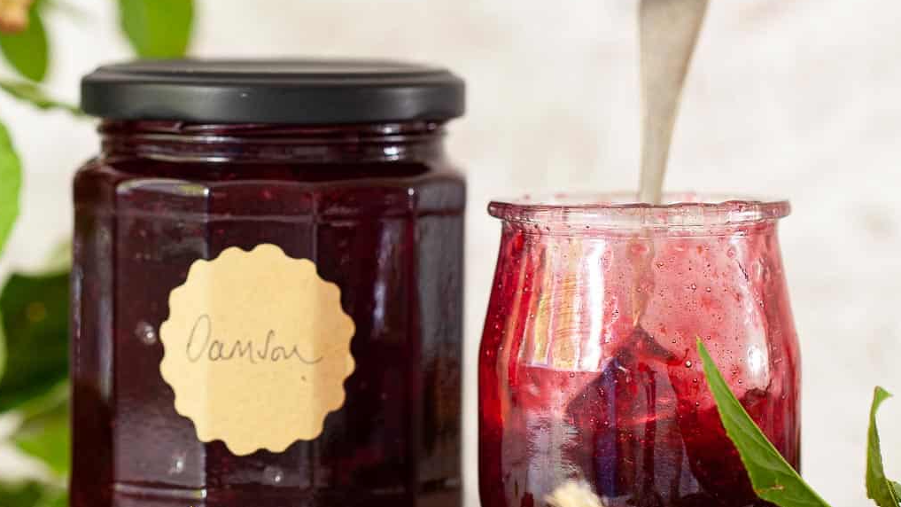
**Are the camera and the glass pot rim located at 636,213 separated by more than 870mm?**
No

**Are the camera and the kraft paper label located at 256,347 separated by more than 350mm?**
Yes

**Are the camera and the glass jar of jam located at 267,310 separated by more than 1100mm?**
No

